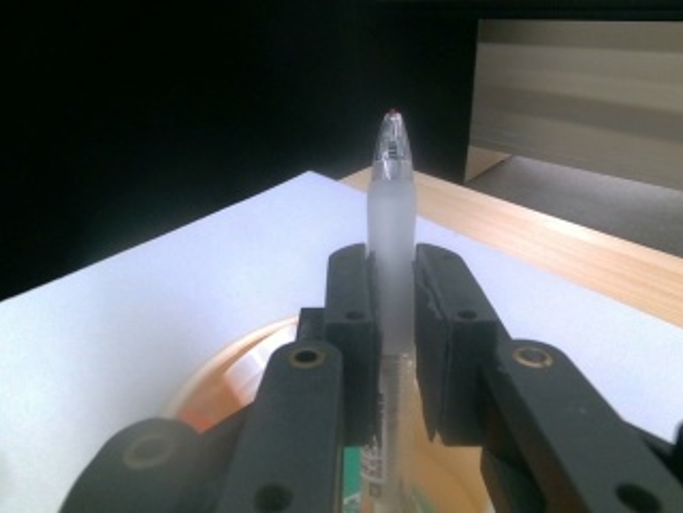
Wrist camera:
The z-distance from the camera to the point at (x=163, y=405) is 9.7 inches.
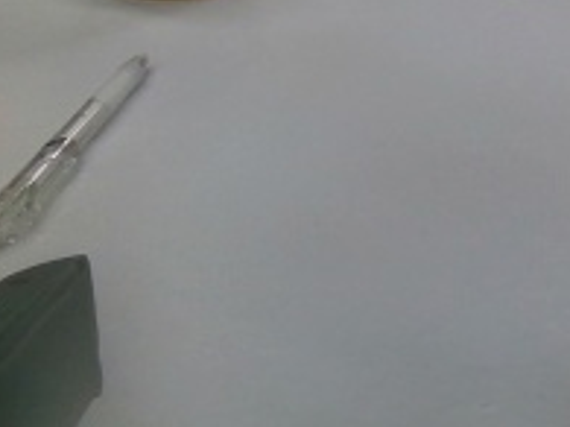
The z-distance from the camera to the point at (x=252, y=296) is 7.6 inches.
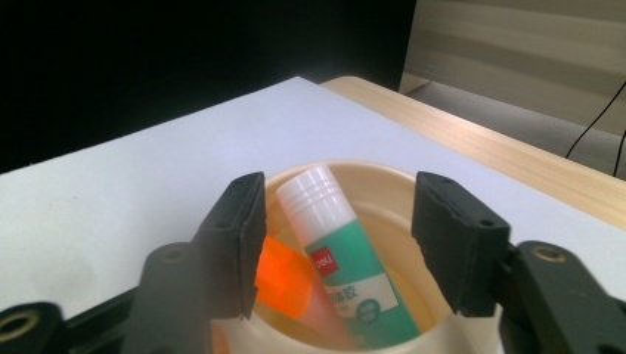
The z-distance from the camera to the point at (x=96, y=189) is 11.4 inches.
